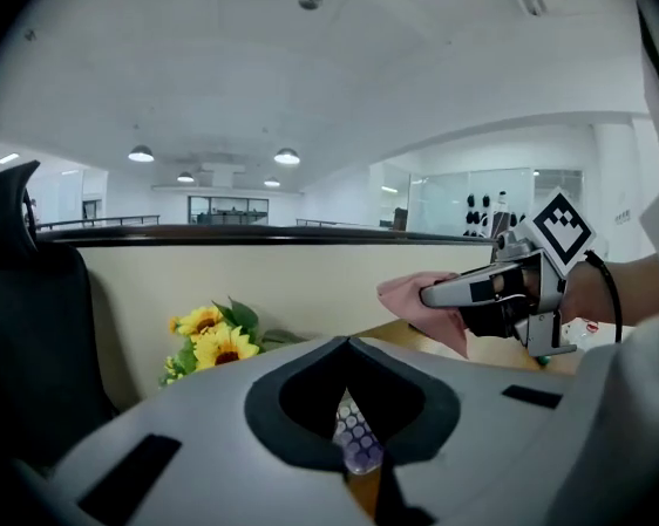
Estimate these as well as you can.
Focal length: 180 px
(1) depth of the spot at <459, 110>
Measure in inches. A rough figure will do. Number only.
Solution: 49
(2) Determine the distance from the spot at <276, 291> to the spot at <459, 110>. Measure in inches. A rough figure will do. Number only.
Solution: 97
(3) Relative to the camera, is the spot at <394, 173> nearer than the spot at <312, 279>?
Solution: No.
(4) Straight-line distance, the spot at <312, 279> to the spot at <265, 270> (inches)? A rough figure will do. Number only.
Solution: 4
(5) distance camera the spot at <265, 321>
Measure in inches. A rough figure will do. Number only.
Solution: 15
